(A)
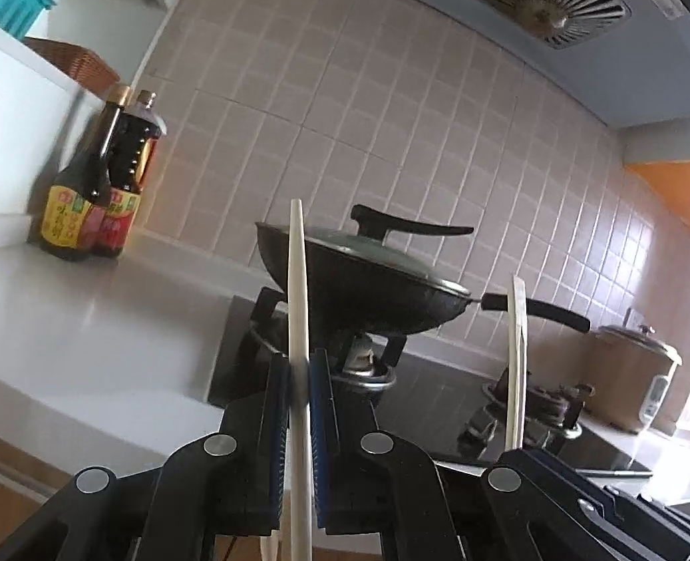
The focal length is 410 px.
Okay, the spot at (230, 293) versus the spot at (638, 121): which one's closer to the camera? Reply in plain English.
The nearer one is the spot at (230, 293).
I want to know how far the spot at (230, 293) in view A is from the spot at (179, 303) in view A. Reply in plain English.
Somewhere around 7.3 in.
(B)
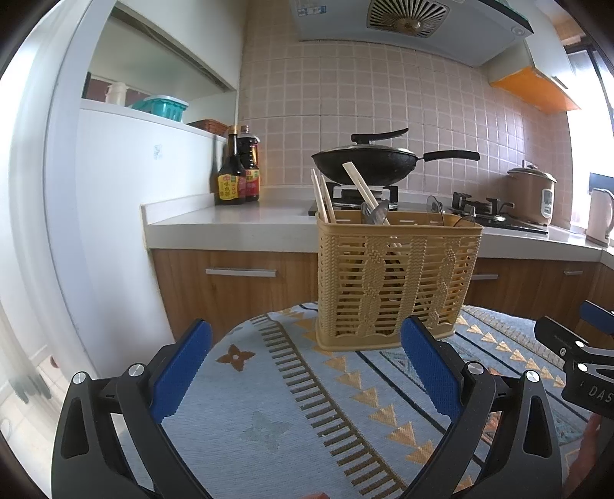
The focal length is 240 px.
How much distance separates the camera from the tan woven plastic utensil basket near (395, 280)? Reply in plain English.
8.6 in or so.
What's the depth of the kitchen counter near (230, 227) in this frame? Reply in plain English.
Estimated at 15.6 in.
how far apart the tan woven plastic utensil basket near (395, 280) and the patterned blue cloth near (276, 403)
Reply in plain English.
They're about 6.4 in apart.
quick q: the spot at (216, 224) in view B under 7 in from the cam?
No.
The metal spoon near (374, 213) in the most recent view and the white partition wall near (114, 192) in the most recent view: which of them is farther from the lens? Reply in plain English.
The white partition wall sits farther back.
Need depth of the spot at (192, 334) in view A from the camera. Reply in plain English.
Maybe 17.3 in.
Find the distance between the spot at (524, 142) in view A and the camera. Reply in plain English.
Somewhere near 34.6 in.
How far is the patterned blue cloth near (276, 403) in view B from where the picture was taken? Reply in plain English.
Close to 7.1 in.
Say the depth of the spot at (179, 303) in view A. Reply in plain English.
Depth: 21.0 in.
